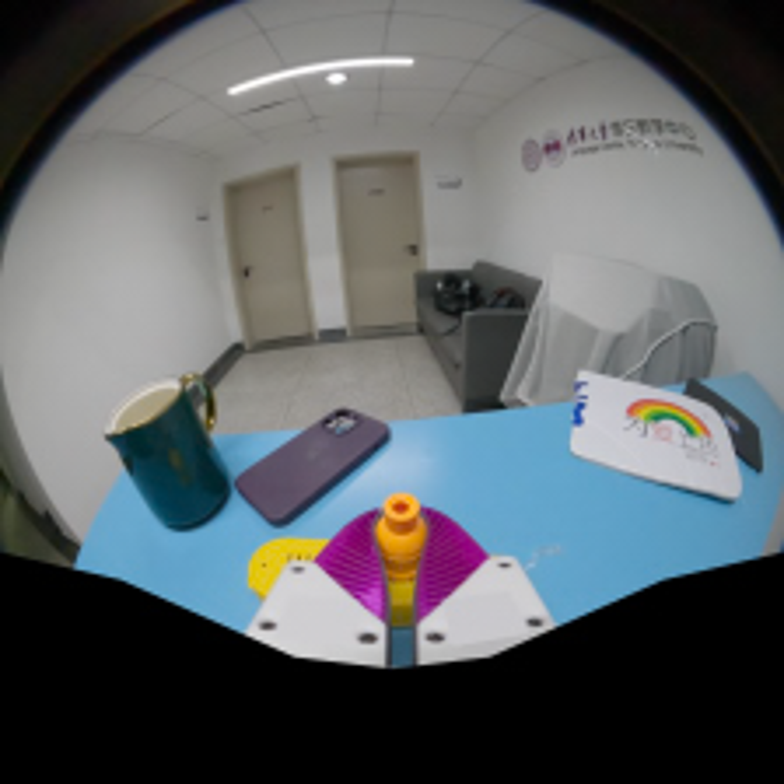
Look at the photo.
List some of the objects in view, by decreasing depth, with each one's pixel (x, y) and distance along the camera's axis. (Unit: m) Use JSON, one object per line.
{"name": "beige door", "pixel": [267, 260], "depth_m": 2.988}
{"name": "beige door", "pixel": [379, 201], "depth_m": 2.823}
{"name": "black bag", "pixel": [456, 295], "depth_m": 2.402}
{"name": "black bag", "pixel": [505, 295], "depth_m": 1.964}
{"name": "gray sofa", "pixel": [474, 358], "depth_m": 1.609}
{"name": "white cloth cover", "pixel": [617, 320], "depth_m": 0.606}
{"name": "purple smartphone", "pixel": [281, 484], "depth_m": 0.255}
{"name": "dark green mug", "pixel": [173, 460], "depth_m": 0.190}
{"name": "yellow plastic object", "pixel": [267, 561], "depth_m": 0.163}
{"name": "yellow plastic object", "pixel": [400, 533], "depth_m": 0.120}

